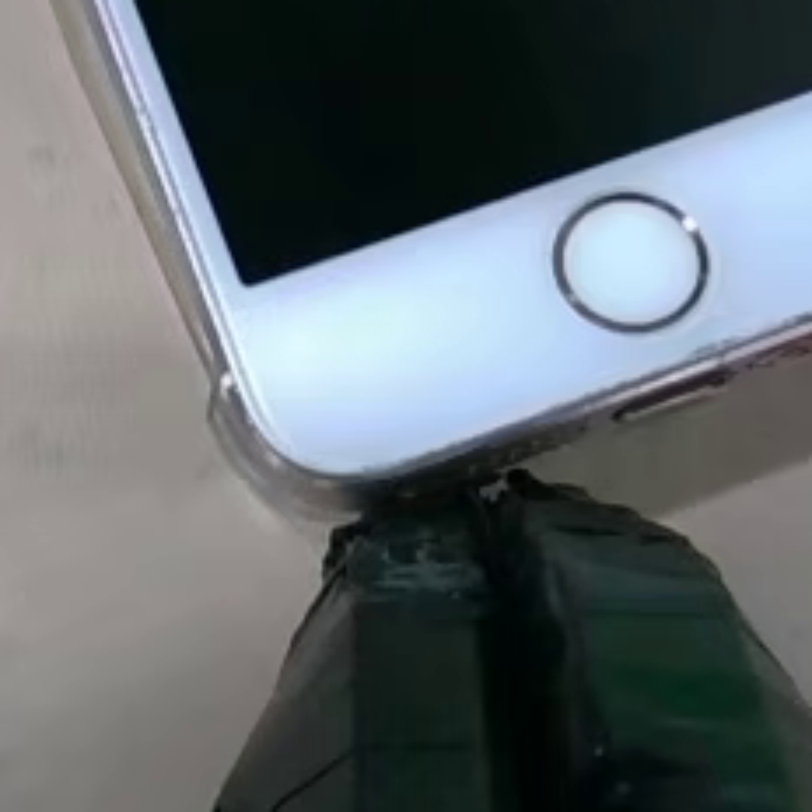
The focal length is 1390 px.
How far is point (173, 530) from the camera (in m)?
0.100
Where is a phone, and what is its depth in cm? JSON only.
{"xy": [526, 92], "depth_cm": 10.2}
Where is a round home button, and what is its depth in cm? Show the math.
Location: (628, 250)
Opposite edges: (599, 199), (663, 328)
Apparent span = √((663 − 599)² + (328 − 199)²) = 144 px
True span ≈ 1.0 cm
Depth = focal length × true span ÷ apparent span = 1390 × 1.0 ÷ 144 = 9.7 cm
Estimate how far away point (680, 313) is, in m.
0.096
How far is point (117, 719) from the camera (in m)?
0.096
